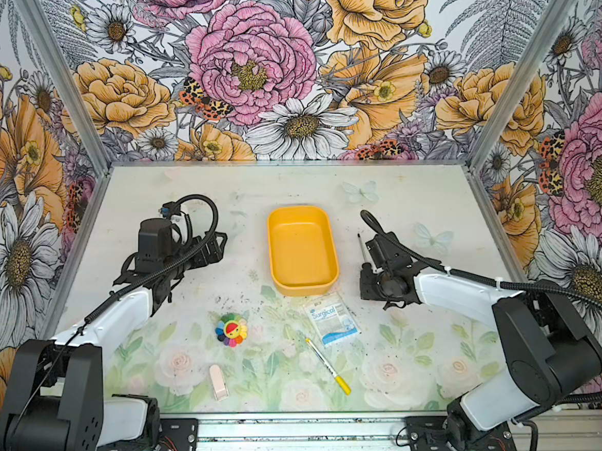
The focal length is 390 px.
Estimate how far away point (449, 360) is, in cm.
85.4
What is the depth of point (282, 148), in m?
1.243
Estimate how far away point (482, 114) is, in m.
1.148
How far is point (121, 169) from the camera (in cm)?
124.7
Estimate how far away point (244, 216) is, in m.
1.109
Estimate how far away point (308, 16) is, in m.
0.927
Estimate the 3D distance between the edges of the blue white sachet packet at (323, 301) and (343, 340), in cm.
9.8
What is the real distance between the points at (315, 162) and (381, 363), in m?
0.661
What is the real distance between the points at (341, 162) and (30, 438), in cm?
106.9
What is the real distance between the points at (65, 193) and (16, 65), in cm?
34.3
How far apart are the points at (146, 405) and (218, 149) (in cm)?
77.4
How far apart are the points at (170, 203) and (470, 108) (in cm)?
88.5
